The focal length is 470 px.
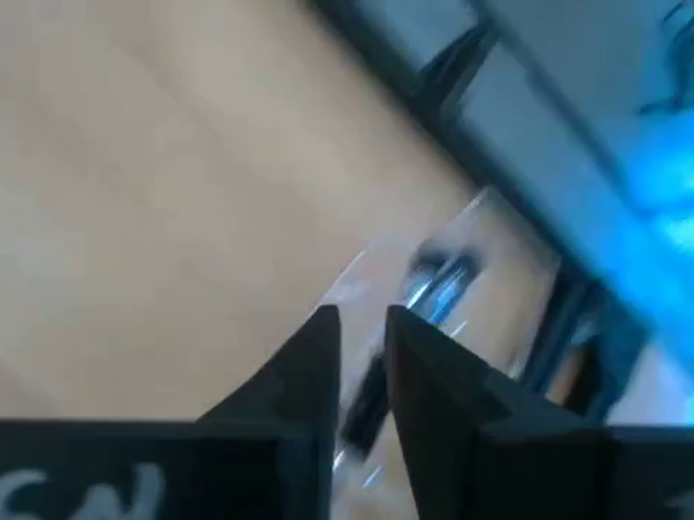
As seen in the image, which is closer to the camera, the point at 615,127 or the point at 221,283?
the point at 221,283

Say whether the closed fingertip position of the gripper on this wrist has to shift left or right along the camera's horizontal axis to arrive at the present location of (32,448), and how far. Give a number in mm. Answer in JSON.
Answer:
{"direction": "left", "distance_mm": 26}

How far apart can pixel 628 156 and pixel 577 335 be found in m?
1.830

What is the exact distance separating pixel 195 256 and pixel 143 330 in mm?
41

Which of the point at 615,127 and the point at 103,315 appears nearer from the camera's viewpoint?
the point at 103,315

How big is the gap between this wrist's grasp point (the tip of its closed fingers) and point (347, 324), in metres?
0.146

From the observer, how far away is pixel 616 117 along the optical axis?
183.0 centimetres

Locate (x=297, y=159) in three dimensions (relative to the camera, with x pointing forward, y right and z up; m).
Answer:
(0.254, -0.027, 0.055)

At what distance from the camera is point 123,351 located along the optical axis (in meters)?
0.201

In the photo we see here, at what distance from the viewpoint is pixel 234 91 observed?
24.2 cm

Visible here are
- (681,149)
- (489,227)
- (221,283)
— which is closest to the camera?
(221,283)

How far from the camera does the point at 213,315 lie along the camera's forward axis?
0.222m

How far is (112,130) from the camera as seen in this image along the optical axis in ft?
0.692

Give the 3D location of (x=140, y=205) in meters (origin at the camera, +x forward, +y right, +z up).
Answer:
(0.213, -0.096, 0.025)

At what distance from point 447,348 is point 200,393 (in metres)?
0.162

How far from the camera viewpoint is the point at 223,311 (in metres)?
0.225

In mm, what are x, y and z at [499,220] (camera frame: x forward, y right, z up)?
(318, 100, 26)

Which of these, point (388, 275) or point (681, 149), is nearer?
point (388, 275)

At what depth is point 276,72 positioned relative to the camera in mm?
255

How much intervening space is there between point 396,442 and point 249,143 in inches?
7.15

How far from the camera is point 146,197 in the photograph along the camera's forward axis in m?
0.215

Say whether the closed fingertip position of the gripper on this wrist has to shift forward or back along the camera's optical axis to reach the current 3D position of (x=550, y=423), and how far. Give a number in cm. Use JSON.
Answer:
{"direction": "back", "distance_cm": 4.8}

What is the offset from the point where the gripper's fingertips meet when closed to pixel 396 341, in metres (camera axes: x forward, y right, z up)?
(-0.017, 0.006, 0.002)

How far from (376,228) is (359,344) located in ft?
0.218

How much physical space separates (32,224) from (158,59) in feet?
0.326

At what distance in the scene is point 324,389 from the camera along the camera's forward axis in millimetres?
71

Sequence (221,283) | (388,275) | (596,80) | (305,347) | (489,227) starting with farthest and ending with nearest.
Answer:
(596,80), (489,227), (388,275), (221,283), (305,347)
